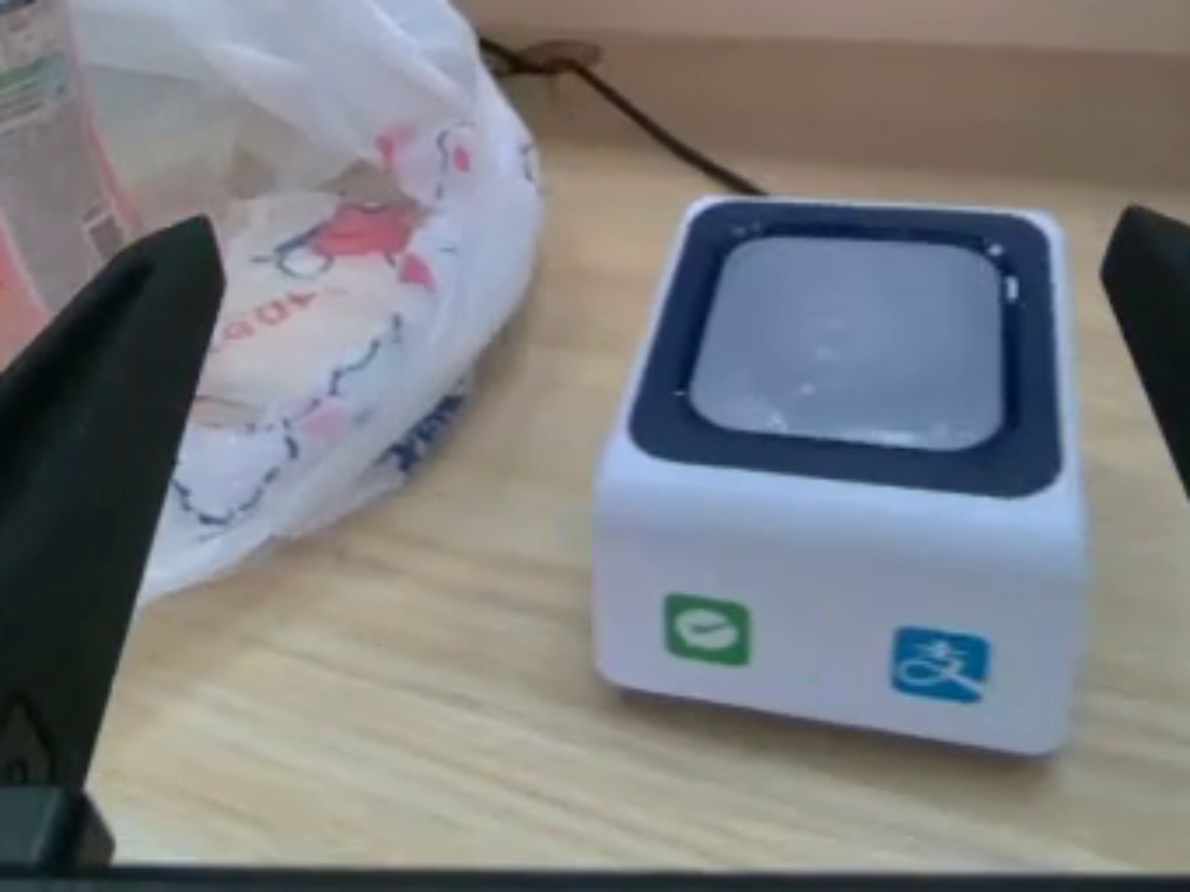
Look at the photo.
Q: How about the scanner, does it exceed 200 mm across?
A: no
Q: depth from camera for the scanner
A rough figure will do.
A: 214 mm
